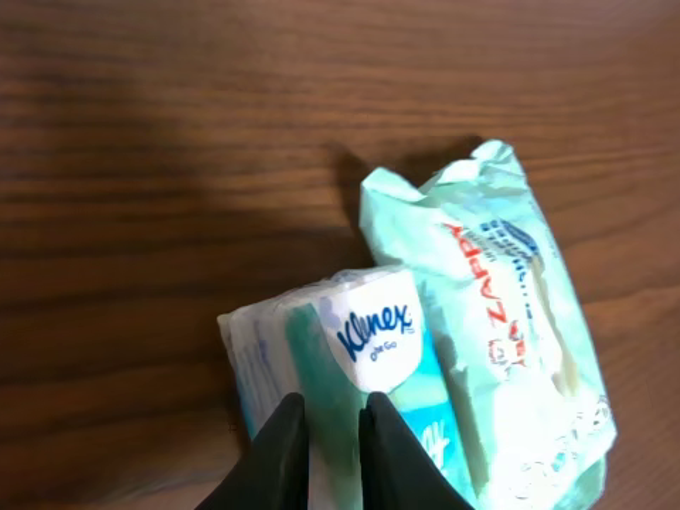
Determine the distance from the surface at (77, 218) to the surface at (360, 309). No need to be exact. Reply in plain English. distance from the surface at (77, 218) to the surface at (360, 309) is roughly 0.07 metres
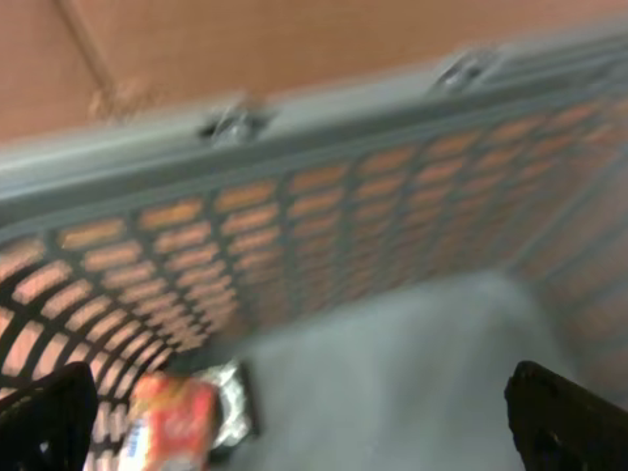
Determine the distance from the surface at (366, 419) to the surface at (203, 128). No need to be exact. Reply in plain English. distance from the surface at (366, 419) to the surface at (203, 128) is roughly 0.29 metres
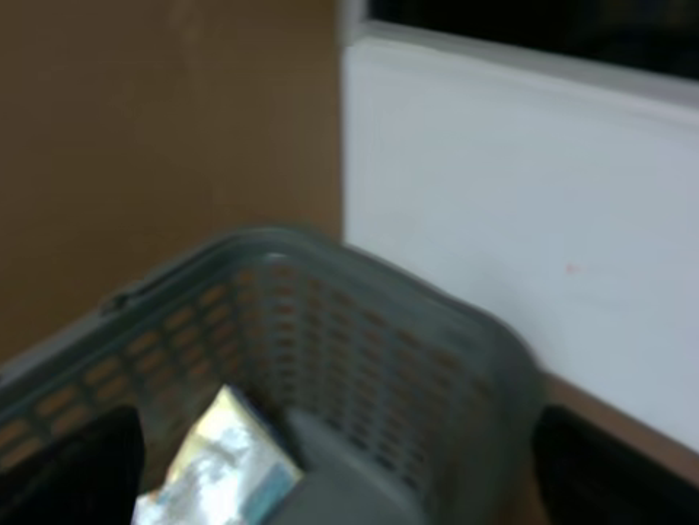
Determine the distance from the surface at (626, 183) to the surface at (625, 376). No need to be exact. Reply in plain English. distance from the surface at (626, 183) to the surface at (625, 376) is roughly 0.24 metres
